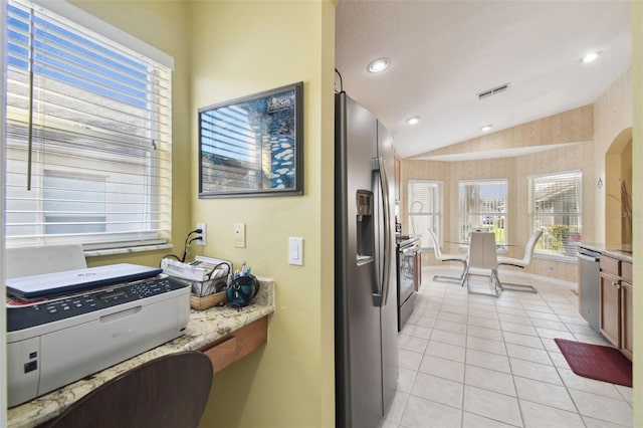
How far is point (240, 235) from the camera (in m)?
1.38
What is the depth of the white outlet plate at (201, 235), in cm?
152.4
